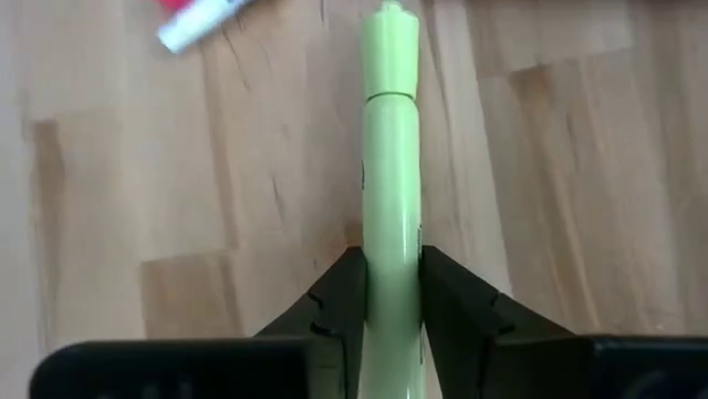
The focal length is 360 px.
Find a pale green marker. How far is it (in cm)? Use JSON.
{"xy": [394, 370], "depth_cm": 9.1}
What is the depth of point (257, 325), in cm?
12.3
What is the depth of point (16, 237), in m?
0.147
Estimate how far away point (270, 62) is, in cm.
12.4
